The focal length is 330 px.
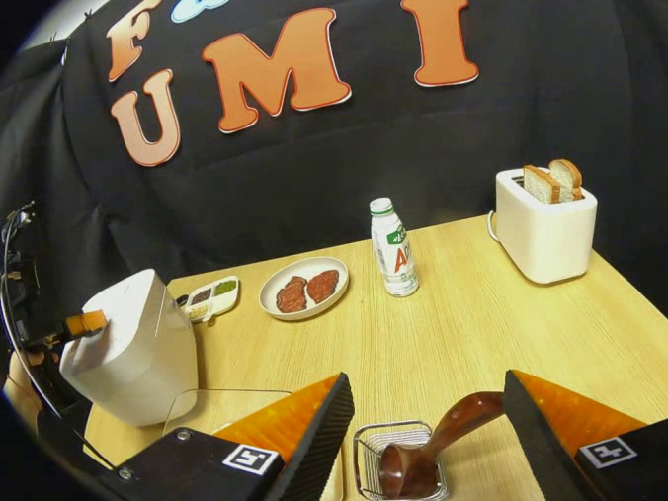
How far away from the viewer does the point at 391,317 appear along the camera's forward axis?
1.705 feet

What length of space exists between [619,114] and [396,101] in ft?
2.124

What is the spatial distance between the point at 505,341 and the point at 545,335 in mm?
60

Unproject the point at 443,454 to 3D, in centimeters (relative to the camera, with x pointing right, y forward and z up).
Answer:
(9.7, 26.4, -25.5)

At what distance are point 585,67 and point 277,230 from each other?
3.360 ft

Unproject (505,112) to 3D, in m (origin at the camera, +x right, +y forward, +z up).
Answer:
(0.406, 0.636, 0.399)

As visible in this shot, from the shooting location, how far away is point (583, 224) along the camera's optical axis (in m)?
0.358

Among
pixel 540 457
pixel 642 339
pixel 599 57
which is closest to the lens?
pixel 540 457

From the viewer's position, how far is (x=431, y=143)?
72.2 cm

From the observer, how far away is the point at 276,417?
0.107 meters

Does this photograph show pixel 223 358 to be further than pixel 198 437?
Yes

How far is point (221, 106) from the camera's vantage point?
0.743 metres

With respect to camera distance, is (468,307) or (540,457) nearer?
(540,457)

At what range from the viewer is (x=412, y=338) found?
45.6 centimetres

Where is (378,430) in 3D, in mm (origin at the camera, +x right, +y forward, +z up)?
(38, 327, -248)

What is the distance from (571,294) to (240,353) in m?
0.594

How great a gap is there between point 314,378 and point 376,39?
80.7 cm

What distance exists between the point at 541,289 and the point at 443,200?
433 millimetres

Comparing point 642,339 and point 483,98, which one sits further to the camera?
point 483,98

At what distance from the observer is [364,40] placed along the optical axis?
0.602 meters

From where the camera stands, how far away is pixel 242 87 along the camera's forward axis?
0.708 metres

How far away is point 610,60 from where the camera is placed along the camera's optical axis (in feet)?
1.484

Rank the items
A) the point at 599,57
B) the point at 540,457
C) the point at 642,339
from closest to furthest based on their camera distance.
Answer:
the point at 540,457 < the point at 642,339 < the point at 599,57
